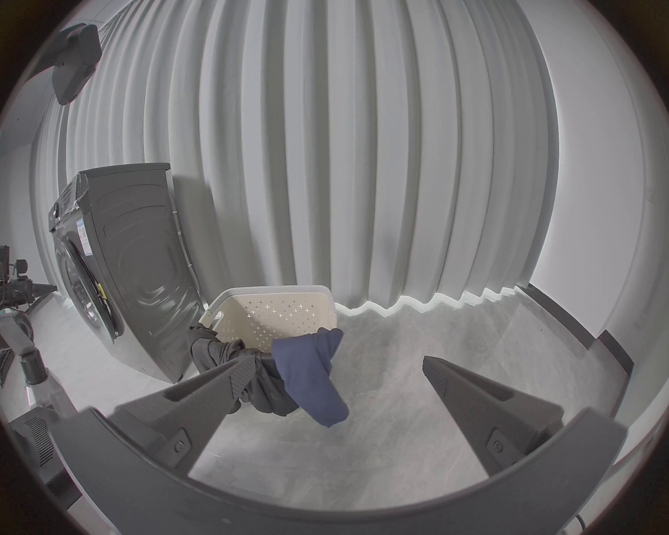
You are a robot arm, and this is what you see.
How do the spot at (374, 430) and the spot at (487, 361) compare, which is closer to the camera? spot at (374, 430)
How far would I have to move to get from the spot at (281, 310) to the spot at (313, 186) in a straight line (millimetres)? 502
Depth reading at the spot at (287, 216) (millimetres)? 804
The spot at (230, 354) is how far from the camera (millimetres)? 355
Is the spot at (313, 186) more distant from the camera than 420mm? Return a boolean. true
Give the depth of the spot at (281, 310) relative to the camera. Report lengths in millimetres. 623
